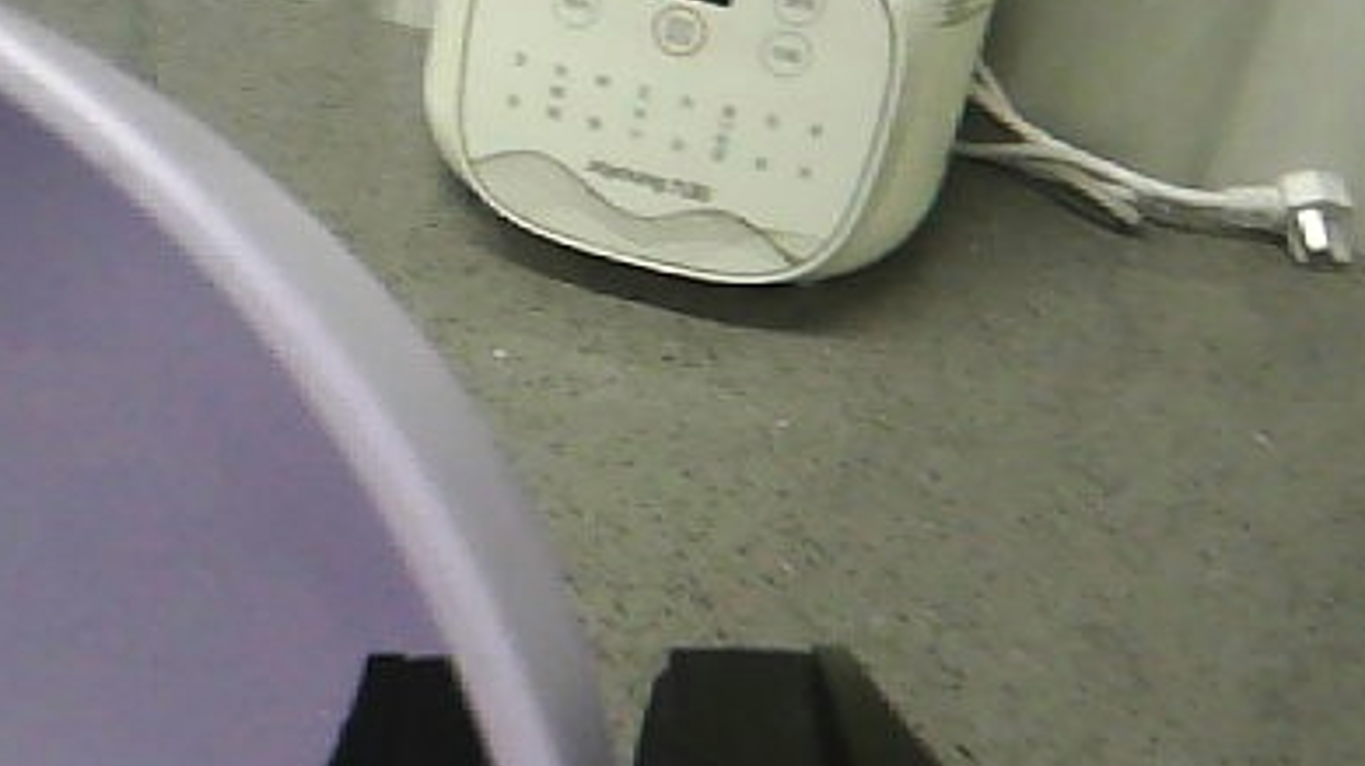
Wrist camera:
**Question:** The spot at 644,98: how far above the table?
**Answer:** ~8.5 cm

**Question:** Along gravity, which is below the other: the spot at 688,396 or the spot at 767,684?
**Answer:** the spot at 688,396

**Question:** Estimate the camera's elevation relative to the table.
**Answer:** ~35.2 cm

